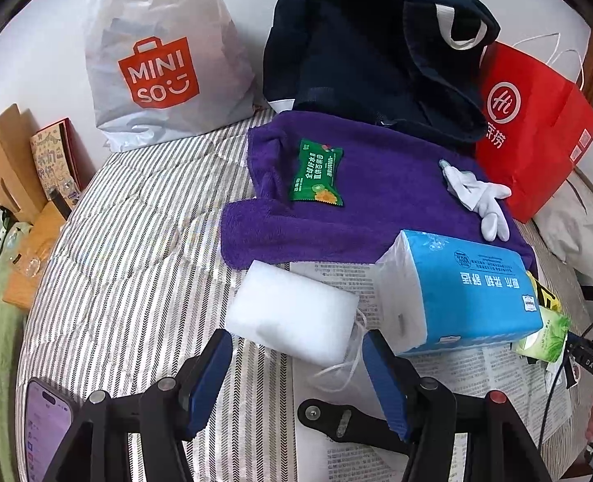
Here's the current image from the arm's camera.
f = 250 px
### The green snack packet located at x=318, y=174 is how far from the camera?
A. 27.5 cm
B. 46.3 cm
A

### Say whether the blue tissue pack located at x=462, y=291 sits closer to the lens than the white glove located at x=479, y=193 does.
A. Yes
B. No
A

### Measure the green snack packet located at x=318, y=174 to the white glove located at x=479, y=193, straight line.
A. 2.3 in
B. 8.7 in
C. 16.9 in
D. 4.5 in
B

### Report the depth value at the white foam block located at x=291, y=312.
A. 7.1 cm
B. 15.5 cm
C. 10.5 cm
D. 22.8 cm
B

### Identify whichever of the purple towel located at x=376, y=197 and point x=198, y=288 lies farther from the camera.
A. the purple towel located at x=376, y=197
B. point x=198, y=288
A

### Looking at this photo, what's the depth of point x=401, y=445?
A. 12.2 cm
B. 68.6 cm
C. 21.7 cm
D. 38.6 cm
A

